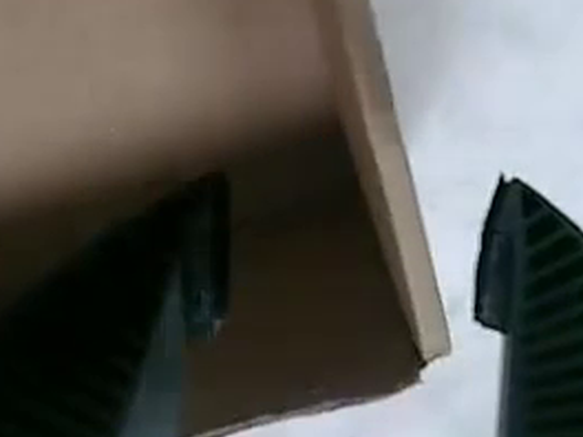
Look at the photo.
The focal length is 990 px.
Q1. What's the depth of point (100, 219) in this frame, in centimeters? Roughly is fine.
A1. 21

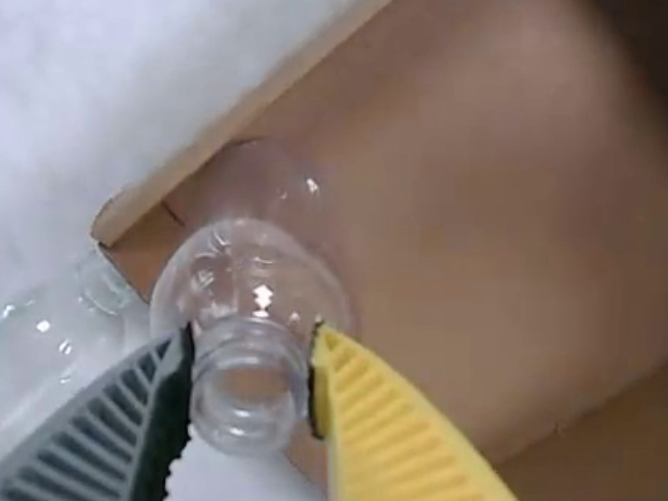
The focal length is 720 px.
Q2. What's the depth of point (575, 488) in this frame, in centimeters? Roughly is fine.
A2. 22

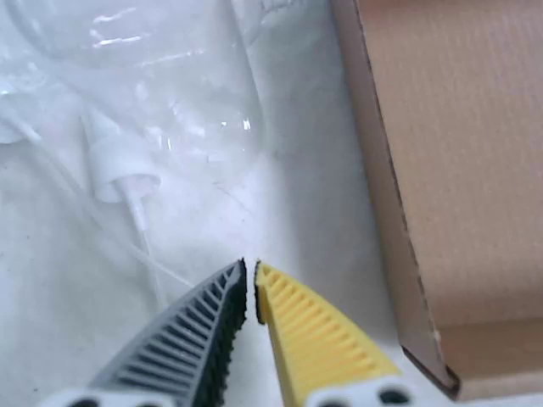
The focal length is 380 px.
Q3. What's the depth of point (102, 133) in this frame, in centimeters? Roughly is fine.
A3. 15

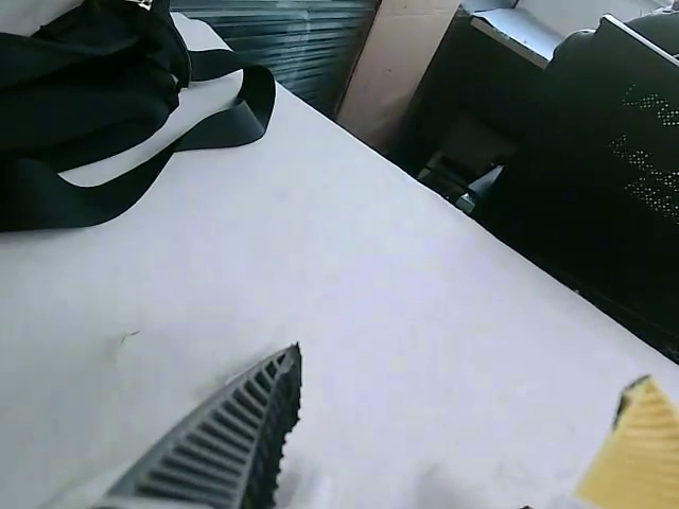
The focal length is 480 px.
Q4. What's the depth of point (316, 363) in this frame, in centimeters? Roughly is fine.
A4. 29

